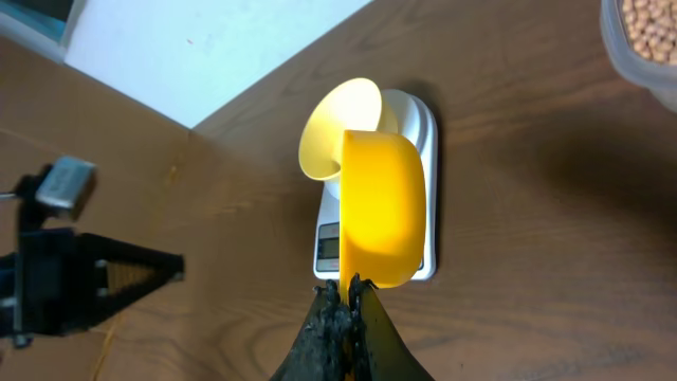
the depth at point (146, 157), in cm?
The camera is 98 cm from point (146, 157).
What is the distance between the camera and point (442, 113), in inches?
Its depth is about 15 in.
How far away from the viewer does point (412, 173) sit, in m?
0.12 m from the camera.
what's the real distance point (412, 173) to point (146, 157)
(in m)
Around 1.03 m.
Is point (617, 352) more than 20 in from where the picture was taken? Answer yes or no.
No.
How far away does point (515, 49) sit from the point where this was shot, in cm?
Roughly 35 cm.
